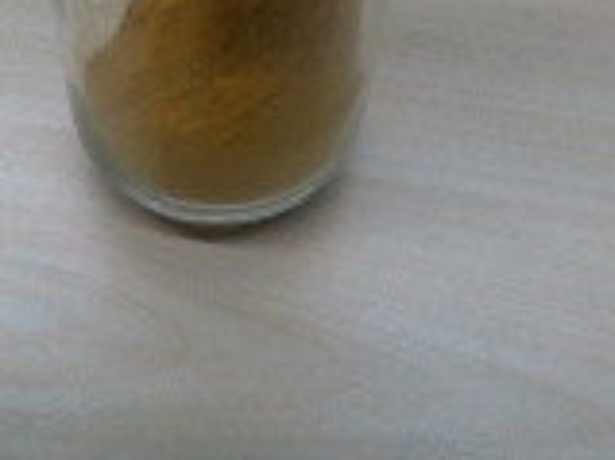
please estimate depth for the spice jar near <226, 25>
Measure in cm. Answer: 11.3 cm from the camera.
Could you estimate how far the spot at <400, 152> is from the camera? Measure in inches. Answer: Roughly 6.8 in.
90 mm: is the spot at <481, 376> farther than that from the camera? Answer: Yes.
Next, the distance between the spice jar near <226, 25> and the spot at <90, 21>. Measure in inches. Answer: Approximately 0.8 in.
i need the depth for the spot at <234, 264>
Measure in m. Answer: About 0.154 m from the camera.
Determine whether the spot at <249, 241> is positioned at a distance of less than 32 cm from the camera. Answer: Yes.
